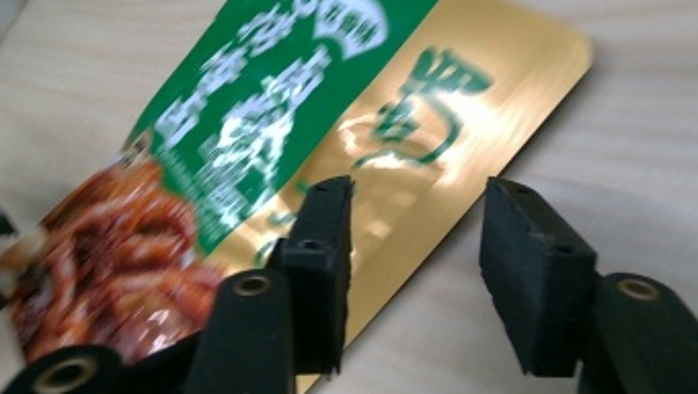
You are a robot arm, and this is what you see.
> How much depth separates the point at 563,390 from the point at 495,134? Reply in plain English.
My estimate is 2.0 centimeters.
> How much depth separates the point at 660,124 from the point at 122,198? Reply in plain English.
My estimate is 7.9 centimeters.
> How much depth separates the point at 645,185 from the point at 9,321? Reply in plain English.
My estimate is 9.5 centimeters.
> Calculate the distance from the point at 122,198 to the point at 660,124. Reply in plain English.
Close to 19.9 centimeters.
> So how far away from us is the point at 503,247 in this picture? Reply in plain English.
It's 8.6 centimeters away.
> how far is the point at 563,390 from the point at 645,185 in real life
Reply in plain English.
Around 5.7 centimeters, point to point.
